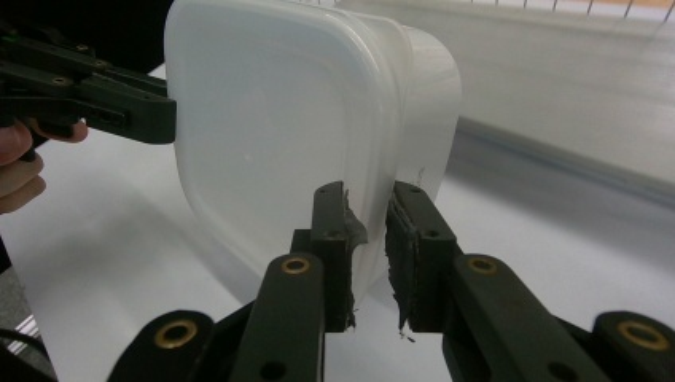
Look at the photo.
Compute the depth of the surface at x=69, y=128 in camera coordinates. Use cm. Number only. 17.9
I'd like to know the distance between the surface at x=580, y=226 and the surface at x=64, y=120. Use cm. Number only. 27.2
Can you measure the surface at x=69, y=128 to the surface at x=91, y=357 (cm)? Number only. 14.8
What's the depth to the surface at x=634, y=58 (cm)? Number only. 24.6
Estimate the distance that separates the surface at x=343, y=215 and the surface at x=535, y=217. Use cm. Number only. 17.1
